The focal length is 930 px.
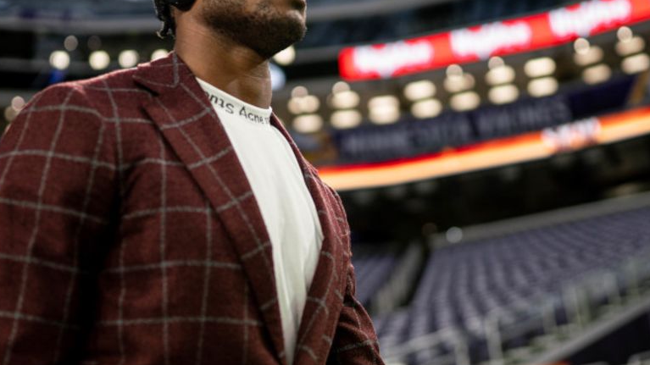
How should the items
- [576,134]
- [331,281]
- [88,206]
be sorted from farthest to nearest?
[576,134]
[331,281]
[88,206]

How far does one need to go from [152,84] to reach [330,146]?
21295 mm

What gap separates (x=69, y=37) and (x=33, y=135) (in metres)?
21.7

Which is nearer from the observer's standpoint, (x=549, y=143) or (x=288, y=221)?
(x=288, y=221)

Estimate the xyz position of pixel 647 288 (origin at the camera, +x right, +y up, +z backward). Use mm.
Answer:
(4186, -1374, -12224)

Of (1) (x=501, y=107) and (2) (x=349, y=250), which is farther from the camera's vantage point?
(1) (x=501, y=107)

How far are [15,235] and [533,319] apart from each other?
10.8 meters

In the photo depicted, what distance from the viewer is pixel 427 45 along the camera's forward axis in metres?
20.4

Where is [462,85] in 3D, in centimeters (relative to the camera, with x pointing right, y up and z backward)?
(320, 228, -2163)

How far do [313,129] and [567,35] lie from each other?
650 centimetres

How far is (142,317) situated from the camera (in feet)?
3.51

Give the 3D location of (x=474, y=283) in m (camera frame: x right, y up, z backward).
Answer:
(2.56, -1.73, -16.06)

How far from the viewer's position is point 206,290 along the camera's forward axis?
43.1 inches

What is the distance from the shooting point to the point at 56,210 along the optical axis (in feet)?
3.42

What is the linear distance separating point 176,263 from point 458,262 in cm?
1867

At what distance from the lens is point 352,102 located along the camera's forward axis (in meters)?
22.5

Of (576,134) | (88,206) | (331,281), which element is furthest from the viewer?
(576,134)

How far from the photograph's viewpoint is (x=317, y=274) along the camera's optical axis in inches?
49.1

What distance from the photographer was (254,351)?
1.12 metres

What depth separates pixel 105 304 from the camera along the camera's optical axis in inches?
43.0

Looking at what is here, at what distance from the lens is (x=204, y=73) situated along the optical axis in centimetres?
131

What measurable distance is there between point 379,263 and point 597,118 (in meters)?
5.86

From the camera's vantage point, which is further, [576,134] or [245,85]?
[576,134]
